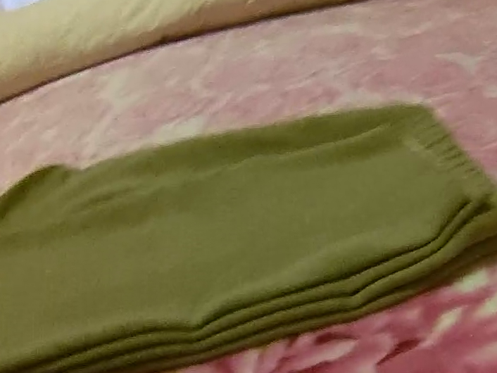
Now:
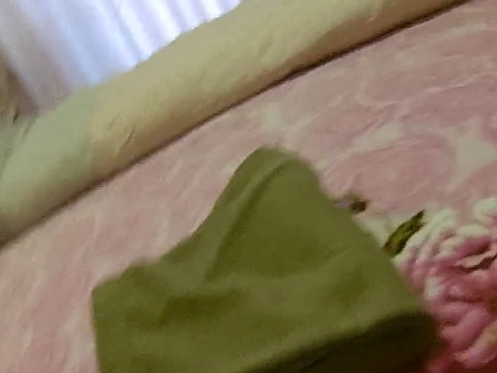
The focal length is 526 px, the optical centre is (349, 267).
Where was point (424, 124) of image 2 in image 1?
[224, 126]
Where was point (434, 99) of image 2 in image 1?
[253, 99]
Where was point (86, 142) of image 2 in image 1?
out of view
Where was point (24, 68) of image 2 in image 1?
out of view
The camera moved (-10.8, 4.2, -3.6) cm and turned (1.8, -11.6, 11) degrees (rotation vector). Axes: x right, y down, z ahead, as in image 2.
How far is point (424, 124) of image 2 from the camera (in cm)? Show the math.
Match in image 1: (224, 126)
Lens distortion: too large to triangulate
Estimated depth ~ 48.0 cm
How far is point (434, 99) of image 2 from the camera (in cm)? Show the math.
Match in image 1: (253, 99)
Lens distortion: too large to triangulate
Estimated depth ~ 52.0 cm
